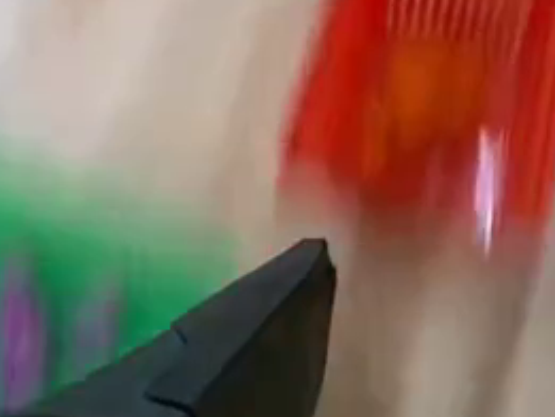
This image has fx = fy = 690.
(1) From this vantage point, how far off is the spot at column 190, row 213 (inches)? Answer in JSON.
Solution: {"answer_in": 13.8}
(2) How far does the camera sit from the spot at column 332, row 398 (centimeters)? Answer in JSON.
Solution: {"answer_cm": 31.3}
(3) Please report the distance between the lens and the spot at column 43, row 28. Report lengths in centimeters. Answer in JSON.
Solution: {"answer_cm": 39.5}
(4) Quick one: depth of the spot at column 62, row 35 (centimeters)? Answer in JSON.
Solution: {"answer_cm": 39.3}
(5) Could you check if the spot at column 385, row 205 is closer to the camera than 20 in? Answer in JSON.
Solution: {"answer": true}
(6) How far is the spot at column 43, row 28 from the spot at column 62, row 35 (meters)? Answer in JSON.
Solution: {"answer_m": 0.011}
